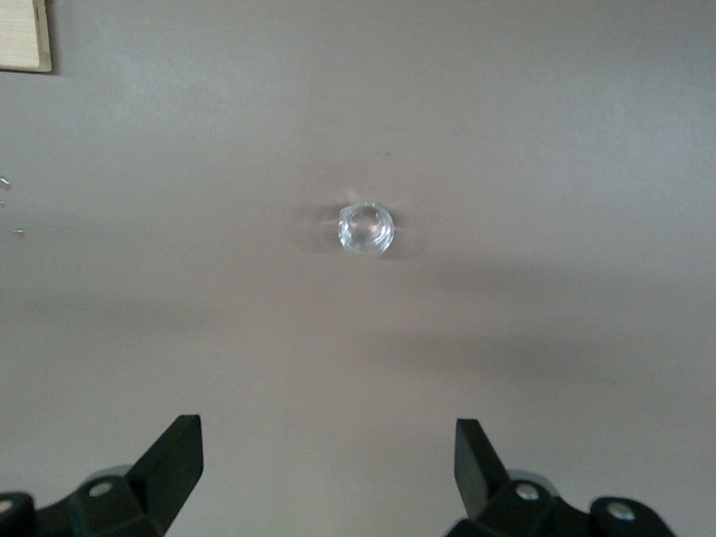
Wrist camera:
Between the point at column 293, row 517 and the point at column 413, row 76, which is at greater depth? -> The point at column 293, row 517
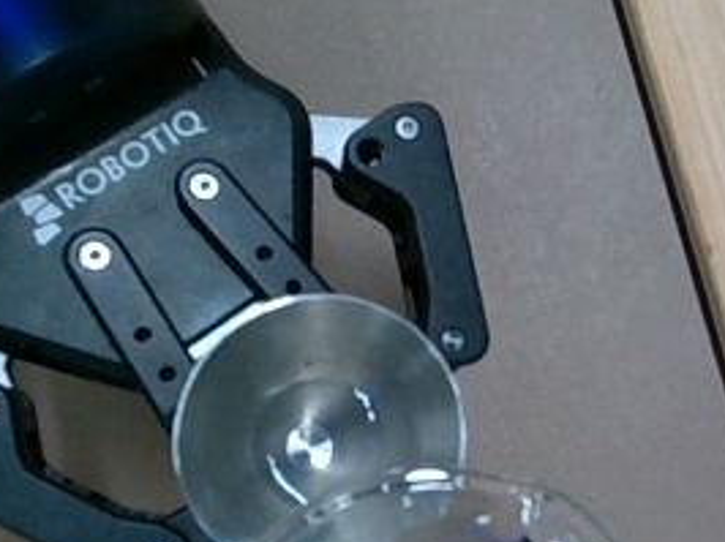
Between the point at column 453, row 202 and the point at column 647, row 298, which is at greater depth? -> The point at column 647, row 298
